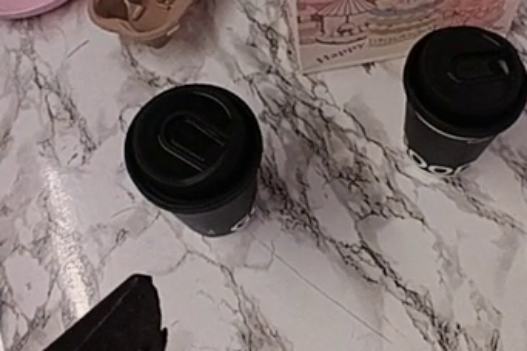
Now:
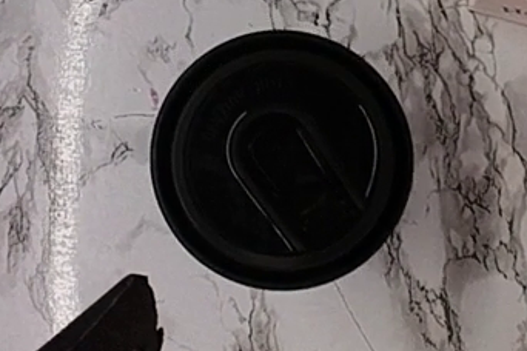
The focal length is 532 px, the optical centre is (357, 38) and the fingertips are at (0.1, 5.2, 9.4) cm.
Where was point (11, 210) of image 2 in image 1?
[60, 303]
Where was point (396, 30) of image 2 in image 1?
[262, 103]
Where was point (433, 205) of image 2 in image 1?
[328, 191]
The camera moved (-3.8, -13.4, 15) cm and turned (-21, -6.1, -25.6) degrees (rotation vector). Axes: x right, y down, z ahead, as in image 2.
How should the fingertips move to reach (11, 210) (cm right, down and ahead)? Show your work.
In image 1: (60, 303)
Lens distortion: large, but it has little effect on this depth
Without the rotation = (60, 303) rotated by (21, 6.1, 25.6) degrees = (110, -34)
Disparity in y = -34 - 210 = -244 px
Pixels from centre = -34 - 38 = -72 px
Depth = (focal length * move down - pixels from centre * move ahead) / disparity = (532 * (-13.4) - (-72) * 15) / (-244) = (-7128.8 - (-1080)) / (-244) = -6048.8 / (-244) = 24.8 cm
Right of the camera: about -19.7 cm
Down from the camera: about 9.7 cm
Offset = (right, down, depth) - fingertips = (-19.7, 9.7, 24.8) - (0.1, 5.2, 9.4) = (-19.8, 4.5, 15.4) cm
Between the fingers? no
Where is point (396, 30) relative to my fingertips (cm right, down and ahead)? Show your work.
In image 1: (262, 103)
Lens distortion: small
Without the rotation = (262, 103) rotated by (21, 6.1, 25.6) degrees = (341, -125)
Disparity in y = -125 - 30 = -155 px
Pixels from centre = -125 - 38 = -163 px
Depth = (focal length * move down - pixels from centre * move ahead) / disparity = (532 * (-13.4) - (-163) * 15) / (-155) = (-7128.8 - (-2445)) / (-155) = -4683.8 / (-155) = 30.2 cm
Right of the camera = (x - centre x) * depth / focal length = (396 - 357) * 30.2 / 532 = 2.2 cm
Down from the camera = (y - centre y) * depth / focal length = (30 - 38) * 30.2 / 532 = -0.5 cm
Offset = (right, down, depth) - fingertips = (2.2, -0.5, 30.2) - (0.1, 5.2, 9.4) = (2.1, -5.7, 20.8) cm
Between the fingers? no
